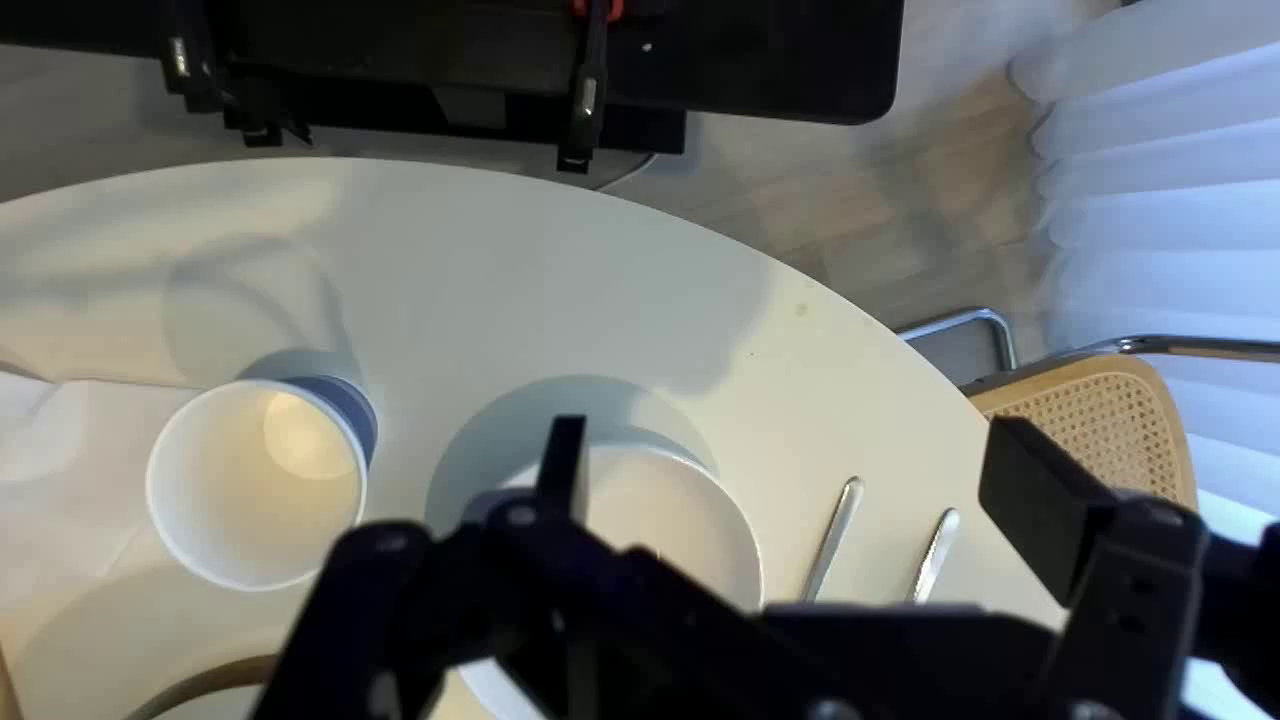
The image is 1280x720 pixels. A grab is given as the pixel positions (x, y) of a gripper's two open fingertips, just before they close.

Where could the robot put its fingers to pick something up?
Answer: [[137, 479], [341, 544]]

